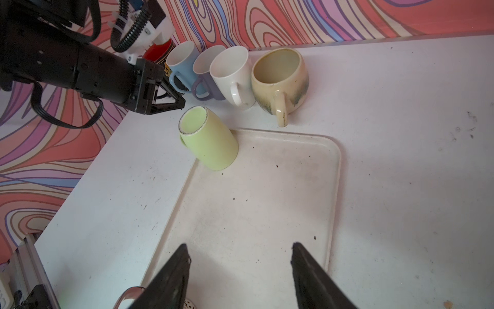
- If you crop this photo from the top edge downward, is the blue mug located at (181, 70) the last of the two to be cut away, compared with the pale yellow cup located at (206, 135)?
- No
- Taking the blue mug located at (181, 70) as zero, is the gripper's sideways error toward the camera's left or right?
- Right
